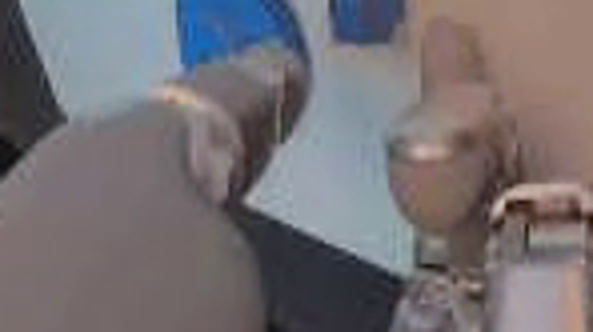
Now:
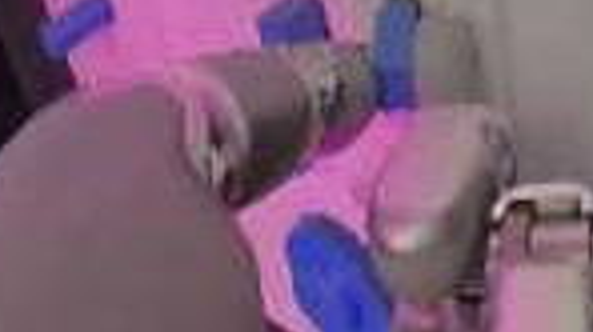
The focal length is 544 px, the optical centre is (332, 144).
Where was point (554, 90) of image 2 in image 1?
out of view
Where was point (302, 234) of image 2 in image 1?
out of view
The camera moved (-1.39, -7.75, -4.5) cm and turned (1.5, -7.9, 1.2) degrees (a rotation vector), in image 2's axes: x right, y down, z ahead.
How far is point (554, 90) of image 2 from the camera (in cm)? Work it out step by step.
Same point in image 1: out of view, so can't triangulate
Depth by eye ≈ 12.8 cm
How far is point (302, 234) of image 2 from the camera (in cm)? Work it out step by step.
Same point in image 1: out of view, so can't triangulate
Depth by eye ≈ 24.1 cm
